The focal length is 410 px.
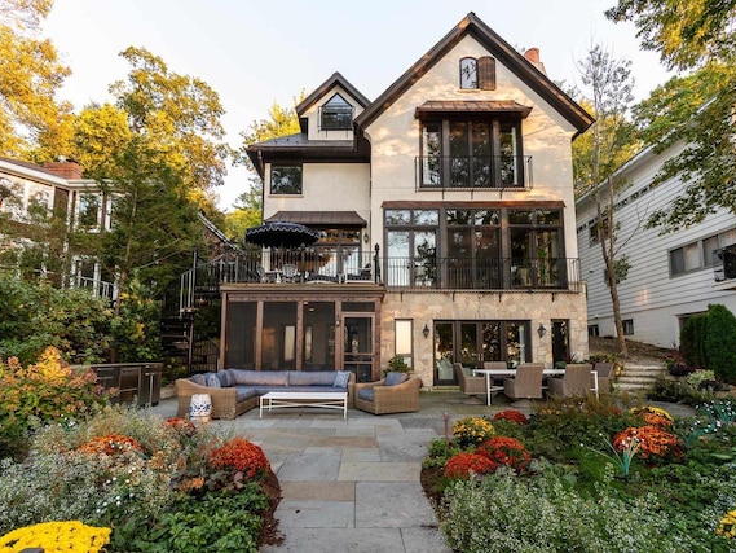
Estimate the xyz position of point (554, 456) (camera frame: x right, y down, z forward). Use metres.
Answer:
(2.19, 2.12, 4.92)

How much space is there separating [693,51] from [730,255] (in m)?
6.71

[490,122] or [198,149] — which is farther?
[198,149]

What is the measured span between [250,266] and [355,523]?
11.1 meters

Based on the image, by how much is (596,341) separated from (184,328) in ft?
50.2

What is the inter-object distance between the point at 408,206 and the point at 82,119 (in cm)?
1799

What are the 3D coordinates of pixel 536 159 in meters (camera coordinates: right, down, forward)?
(5.68, -3.95, 14.11)

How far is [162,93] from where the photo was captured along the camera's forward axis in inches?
878

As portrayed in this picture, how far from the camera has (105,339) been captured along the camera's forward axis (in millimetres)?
9681

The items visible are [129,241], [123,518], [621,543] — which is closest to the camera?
[621,543]

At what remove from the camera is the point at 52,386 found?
15.0 ft

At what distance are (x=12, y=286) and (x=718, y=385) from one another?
14.6m

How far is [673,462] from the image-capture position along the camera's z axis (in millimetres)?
4526

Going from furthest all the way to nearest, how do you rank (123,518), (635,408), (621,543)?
1. (635,408)
2. (123,518)
3. (621,543)

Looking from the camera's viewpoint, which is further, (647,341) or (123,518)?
(647,341)

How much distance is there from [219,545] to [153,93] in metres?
25.1

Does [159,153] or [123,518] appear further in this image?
[159,153]

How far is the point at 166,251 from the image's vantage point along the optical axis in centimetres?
1290

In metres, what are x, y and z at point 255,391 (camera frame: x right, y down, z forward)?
(-2.52, 2.56, 9.15)

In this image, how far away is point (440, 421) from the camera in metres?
7.92

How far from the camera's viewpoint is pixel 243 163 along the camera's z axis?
26.8 m

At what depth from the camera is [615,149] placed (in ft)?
48.2

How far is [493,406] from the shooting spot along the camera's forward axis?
9.73m
